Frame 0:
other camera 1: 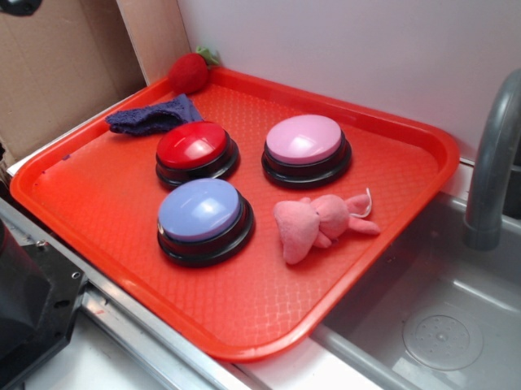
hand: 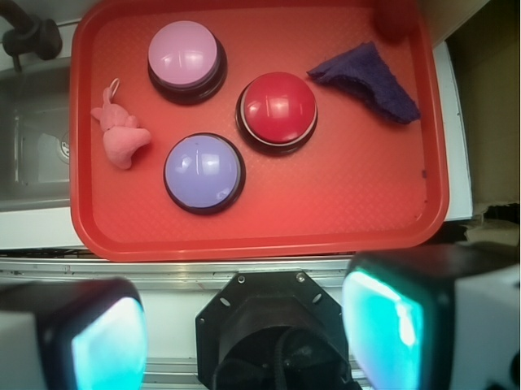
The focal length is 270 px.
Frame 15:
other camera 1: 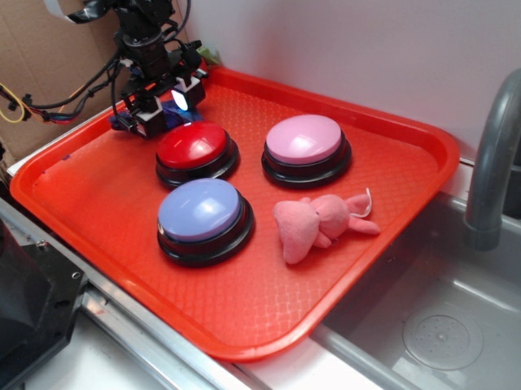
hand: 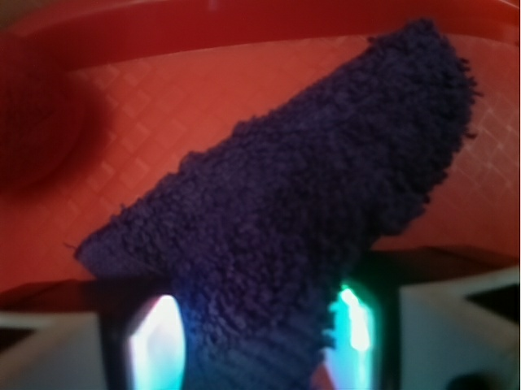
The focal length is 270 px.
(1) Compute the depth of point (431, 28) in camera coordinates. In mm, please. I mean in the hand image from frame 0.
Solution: roughly 282 mm
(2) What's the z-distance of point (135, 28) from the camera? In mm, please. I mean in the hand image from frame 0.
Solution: roughly 303 mm
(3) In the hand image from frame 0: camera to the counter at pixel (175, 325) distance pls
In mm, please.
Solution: roughly 296 mm
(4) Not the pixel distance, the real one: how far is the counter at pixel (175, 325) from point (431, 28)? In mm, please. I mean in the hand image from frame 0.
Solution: roughly 448 mm
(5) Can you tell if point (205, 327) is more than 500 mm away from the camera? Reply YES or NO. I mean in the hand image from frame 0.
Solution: NO
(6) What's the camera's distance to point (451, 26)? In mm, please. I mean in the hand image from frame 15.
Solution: roughly 78 mm
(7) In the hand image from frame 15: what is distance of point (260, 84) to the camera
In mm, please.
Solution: roughly 82 mm
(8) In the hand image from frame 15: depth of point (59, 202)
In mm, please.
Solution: roughly 82 mm
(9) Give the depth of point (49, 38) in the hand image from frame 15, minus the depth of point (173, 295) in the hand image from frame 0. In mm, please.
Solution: -220 mm
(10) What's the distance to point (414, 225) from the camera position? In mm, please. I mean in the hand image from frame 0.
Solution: roughly 295 mm
